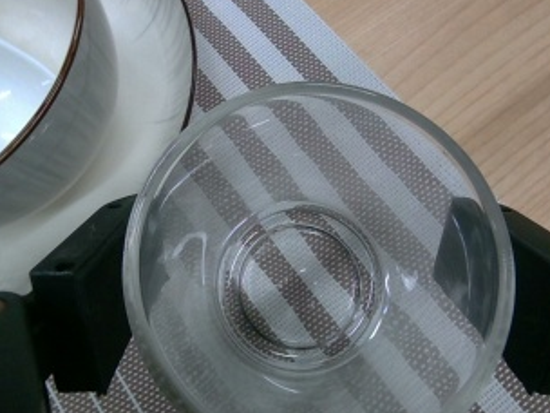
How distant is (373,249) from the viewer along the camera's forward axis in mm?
138

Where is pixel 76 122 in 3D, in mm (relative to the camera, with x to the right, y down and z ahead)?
(-59, -25, 116)

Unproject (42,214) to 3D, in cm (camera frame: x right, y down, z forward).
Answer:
(-9.9, 0.3, 16.4)

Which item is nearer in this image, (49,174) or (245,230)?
(49,174)

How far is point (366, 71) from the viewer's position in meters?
0.179

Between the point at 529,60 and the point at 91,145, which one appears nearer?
the point at 91,145

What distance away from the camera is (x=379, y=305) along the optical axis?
133 millimetres

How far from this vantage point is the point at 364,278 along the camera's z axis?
0.143 m

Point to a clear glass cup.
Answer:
(317,259)

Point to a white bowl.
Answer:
(62,142)

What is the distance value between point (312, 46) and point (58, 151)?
0.122m

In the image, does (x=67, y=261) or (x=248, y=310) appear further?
(x=248, y=310)

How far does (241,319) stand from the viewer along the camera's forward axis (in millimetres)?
144

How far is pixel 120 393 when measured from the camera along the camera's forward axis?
152mm

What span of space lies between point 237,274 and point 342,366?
5.1 centimetres

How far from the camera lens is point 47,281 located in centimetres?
6.3

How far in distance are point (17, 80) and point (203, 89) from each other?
75 millimetres

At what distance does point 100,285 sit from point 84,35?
7.5 centimetres

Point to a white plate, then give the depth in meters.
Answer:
(145,76), 0.177 meters

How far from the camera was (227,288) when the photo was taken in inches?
5.77
